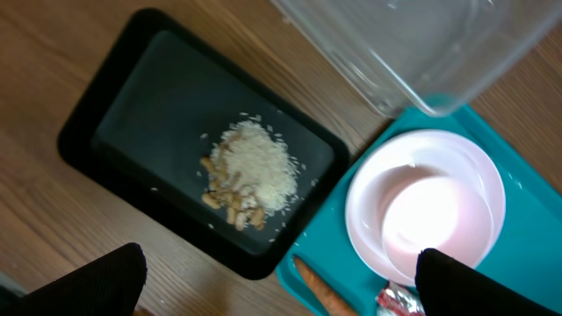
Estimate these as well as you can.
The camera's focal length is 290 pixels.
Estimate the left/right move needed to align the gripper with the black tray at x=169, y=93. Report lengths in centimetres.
Left by 13.0 centimeters.

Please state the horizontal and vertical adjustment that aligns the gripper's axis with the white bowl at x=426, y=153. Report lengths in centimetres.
Right by 16.9 centimeters, down by 6.8 centimeters.

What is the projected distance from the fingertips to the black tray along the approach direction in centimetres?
Around 25.5 centimeters.

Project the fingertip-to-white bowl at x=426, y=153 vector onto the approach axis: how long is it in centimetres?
Around 23.2 centimeters.

